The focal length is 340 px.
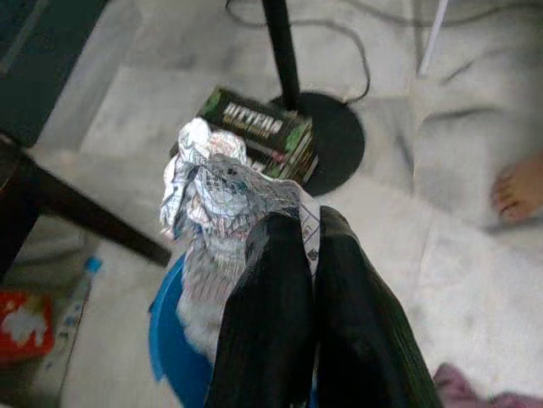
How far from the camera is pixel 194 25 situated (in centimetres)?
94.5

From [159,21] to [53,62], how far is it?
0.301 meters

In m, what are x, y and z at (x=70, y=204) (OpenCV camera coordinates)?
(-0.256, 0.004, 0.432)

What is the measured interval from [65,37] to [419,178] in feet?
3.102

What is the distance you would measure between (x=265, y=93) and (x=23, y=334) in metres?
0.706

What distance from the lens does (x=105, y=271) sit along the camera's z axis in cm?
74.3

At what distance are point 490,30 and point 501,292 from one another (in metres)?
0.640

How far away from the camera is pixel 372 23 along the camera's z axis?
0.874 meters

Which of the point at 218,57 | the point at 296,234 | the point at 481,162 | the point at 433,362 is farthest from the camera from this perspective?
the point at 218,57

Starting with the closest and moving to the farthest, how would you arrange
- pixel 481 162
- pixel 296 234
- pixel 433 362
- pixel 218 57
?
pixel 296 234
pixel 433 362
pixel 481 162
pixel 218 57

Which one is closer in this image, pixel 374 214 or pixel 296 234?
pixel 296 234

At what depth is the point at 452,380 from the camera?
22.90 inches

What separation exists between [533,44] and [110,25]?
111.5 cm

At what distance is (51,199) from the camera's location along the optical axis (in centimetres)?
39.8

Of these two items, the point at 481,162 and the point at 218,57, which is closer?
the point at 481,162

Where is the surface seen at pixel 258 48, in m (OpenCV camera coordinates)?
(-0.036, -0.399, 0.893)

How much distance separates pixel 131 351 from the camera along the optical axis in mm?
674

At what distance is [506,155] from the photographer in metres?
0.733

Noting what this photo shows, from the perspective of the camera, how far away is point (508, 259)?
0.653 metres

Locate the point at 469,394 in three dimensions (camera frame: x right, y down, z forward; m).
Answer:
(0.328, 0.321, 0.565)

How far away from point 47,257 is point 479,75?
3.551ft

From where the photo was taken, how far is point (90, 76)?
91.6cm

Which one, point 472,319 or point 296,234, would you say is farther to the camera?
point 472,319
